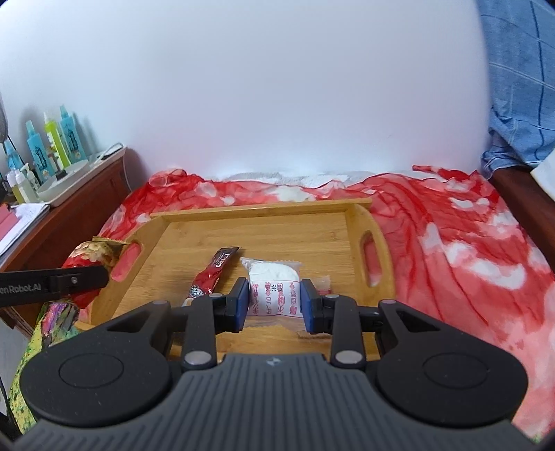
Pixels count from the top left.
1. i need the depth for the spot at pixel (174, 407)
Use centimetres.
3.9 centimetres
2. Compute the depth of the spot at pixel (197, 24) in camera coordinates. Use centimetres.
44.7 centimetres
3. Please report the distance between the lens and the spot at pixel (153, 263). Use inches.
14.1 inches
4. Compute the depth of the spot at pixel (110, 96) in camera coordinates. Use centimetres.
57.4 centimetres
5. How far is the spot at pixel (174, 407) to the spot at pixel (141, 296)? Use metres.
0.315 metres
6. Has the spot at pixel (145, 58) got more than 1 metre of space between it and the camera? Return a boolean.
false
